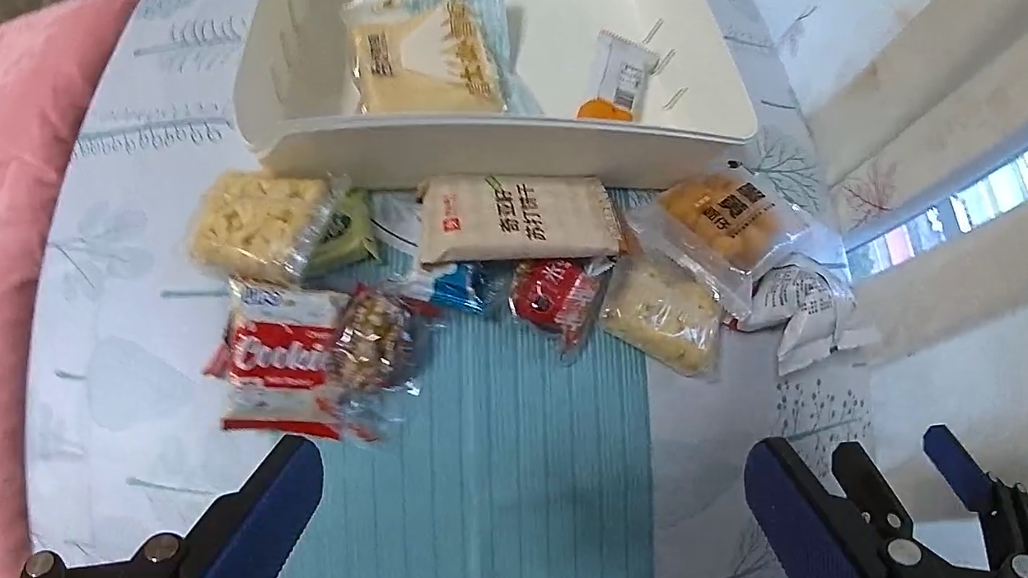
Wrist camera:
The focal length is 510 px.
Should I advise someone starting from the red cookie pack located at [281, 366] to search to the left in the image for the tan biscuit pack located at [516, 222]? no
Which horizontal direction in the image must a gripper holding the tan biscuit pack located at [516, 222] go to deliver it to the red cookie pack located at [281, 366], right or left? left
